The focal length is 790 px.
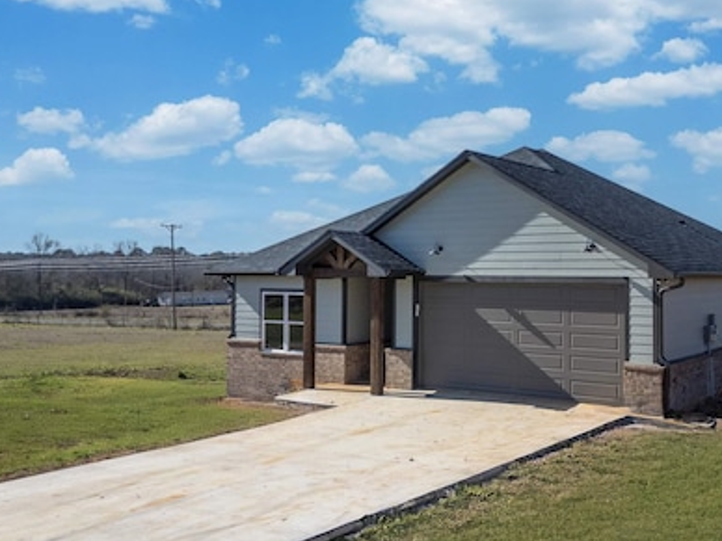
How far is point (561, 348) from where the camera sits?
14.4 metres

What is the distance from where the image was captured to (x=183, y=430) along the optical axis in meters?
13.7

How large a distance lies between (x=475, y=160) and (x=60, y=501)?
9.43 metres

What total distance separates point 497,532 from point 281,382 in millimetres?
10984

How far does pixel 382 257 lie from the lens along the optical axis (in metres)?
15.5

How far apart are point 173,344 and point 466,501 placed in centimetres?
3285

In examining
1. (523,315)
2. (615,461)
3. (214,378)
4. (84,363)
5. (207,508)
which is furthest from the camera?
(84,363)

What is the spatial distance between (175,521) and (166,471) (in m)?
2.24

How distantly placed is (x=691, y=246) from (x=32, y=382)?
16.9 metres

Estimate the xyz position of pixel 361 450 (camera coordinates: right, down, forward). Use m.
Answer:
(0.03, 2.46, 10.92)

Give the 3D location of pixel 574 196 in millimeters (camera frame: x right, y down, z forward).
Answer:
(4255, -1483, 15514)

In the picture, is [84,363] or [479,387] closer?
[479,387]

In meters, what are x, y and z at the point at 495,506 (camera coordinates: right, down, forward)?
(1.40, 2.44, 8.14)

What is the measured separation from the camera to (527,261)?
48.0 ft

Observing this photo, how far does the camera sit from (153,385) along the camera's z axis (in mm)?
20801

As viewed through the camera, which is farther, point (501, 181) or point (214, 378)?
point (214, 378)

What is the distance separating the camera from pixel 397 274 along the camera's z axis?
1529 centimetres

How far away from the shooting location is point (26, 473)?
34.0 ft

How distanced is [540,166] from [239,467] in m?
10.3

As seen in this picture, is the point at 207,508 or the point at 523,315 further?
the point at 523,315

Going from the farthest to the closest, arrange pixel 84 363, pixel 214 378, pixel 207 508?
pixel 84 363
pixel 214 378
pixel 207 508

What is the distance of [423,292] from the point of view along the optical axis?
52.8 feet

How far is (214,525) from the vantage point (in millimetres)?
7636
